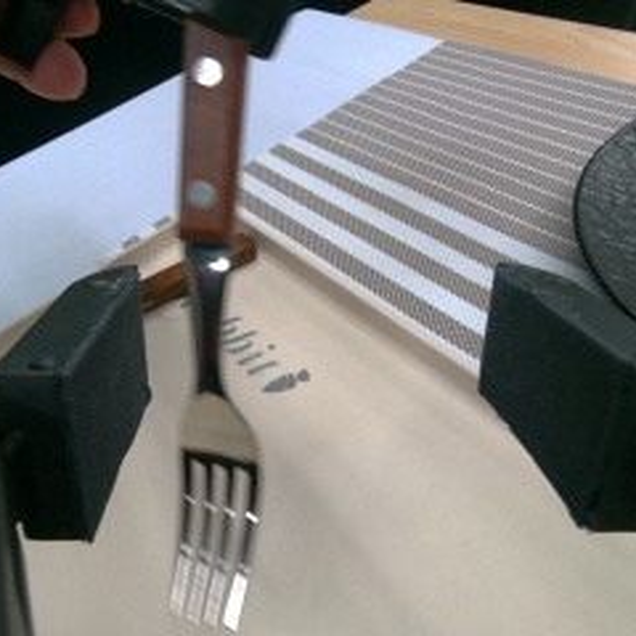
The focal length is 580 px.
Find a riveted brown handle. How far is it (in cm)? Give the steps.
Location: (215, 51)
Edges: (183, 130), (238, 134)
Size in the image = √((238 - 183)² + (134 - 130)²) = 55 px
True size ≈ 1.2 cm
Depth = focal length · true size / size in the image = 580 · 1.2 / 55 = 12.7 cm
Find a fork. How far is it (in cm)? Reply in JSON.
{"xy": [218, 438], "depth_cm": 15.3}
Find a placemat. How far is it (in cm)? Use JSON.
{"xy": [414, 192], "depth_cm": 31.3}
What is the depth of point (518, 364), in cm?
9.8
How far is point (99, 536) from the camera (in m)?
0.212
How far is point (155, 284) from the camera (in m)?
0.286
